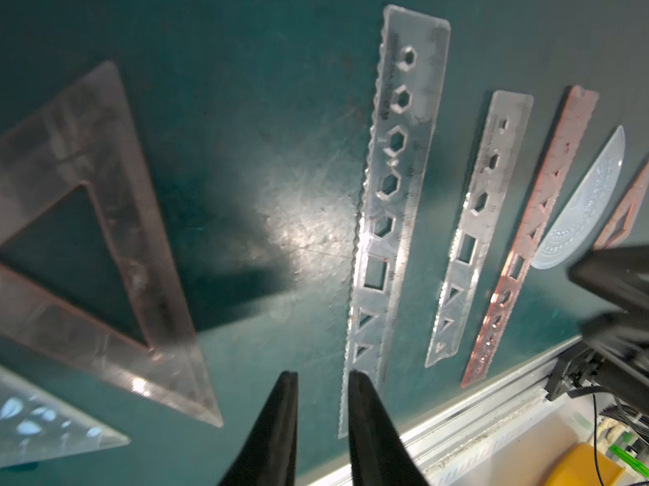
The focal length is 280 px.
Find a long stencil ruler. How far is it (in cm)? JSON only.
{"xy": [580, 99], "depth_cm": 15.7}
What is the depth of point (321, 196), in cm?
10.6
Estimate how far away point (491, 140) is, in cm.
13.7
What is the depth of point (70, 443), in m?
0.10
